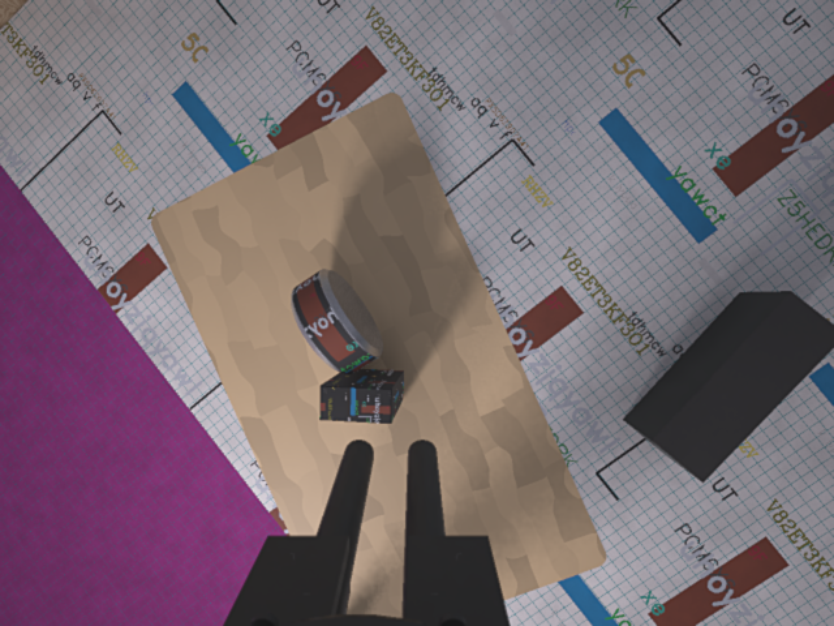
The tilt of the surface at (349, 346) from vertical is 56°.
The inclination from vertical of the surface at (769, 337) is 90°.
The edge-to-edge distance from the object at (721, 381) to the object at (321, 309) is 21.7 cm.
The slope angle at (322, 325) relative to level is 1°.
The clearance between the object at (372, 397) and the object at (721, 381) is 19.6 cm.
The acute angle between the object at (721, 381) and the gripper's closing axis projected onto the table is 51°.
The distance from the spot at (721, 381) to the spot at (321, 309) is 29.8 cm.
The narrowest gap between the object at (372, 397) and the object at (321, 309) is 0.4 cm.
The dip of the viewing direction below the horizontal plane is 84°.
